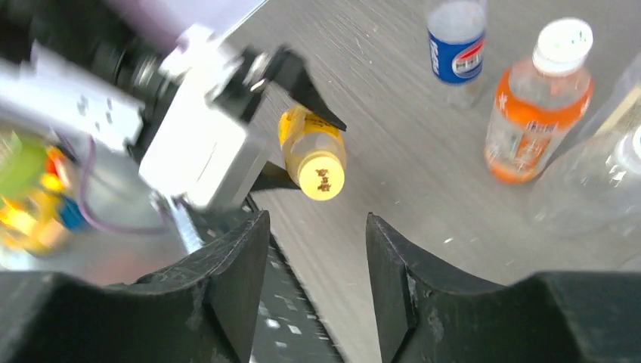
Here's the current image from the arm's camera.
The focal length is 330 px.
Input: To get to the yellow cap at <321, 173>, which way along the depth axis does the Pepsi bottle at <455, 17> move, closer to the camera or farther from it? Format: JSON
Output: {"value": "closer"}
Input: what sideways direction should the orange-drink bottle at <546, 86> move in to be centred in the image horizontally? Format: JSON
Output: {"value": "left"}
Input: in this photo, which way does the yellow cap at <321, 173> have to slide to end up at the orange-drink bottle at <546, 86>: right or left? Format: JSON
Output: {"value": "right"}
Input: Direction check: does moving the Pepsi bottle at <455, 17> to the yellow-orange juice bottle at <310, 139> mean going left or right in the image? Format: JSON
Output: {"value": "left"}
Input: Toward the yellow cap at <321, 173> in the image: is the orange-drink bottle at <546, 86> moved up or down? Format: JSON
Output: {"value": "down"}
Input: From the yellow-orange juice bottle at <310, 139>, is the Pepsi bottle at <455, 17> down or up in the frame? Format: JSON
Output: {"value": "up"}
